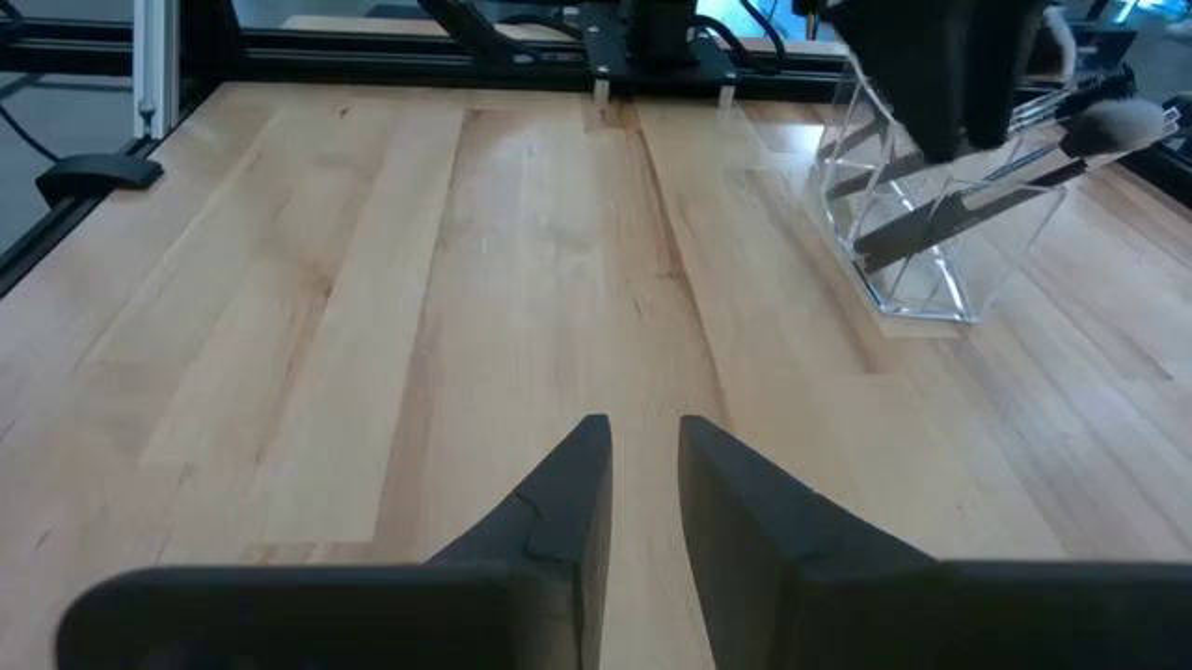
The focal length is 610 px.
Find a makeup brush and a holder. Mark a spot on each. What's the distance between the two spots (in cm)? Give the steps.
Makeup brush: pixel (1120, 127), depth: about 25.7 cm
Holder: pixel (876, 194), depth: about 35.4 cm
Offset across the image: about 5.9 cm
Depth offset = 35.4 - 25.7 = 9.7 cm
Straight-line distance = sqrt(offset across the image^2 + depth offset^2) = sqrt(5.9^2 + 9.7^2) = 11.4 cm
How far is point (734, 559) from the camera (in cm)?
8.0
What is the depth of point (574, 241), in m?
0.35
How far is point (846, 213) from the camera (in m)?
0.38
